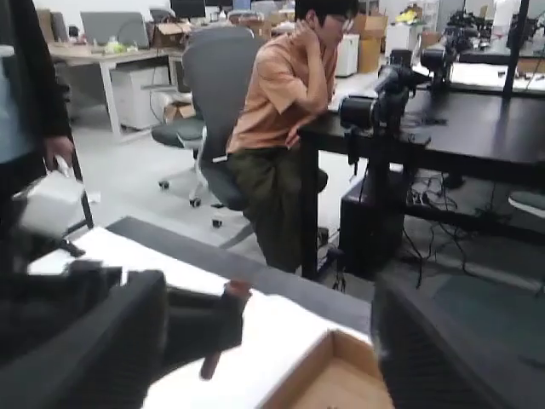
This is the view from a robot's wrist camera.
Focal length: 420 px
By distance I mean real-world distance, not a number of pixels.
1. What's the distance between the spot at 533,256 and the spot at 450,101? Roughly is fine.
About 0.78 meters apart.
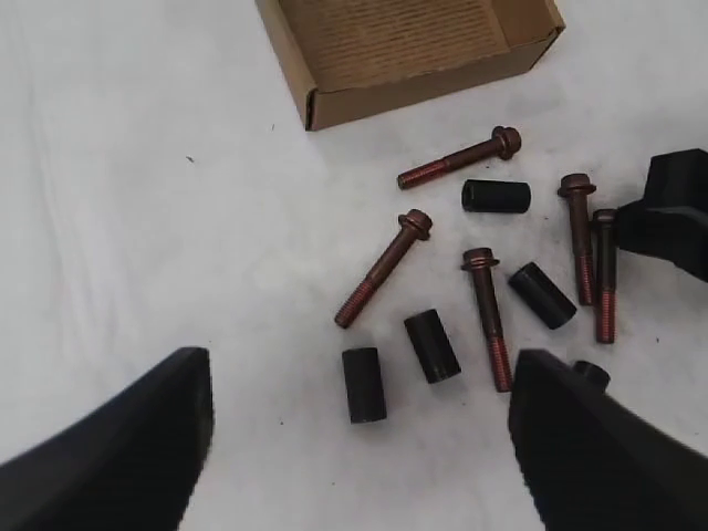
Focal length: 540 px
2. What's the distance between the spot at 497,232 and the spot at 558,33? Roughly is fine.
About 0.12 meters apart.
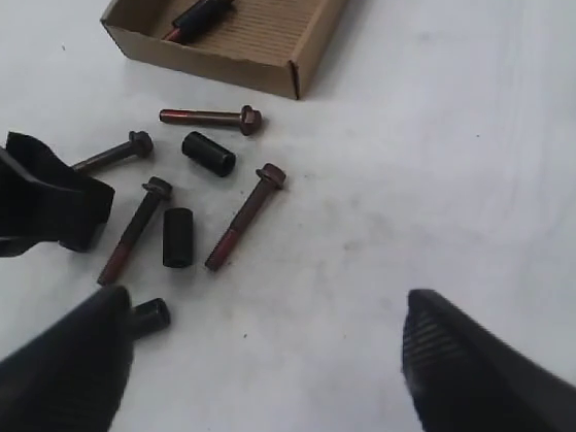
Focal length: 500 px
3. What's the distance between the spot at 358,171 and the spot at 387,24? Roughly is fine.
About 0.12 meters apart.
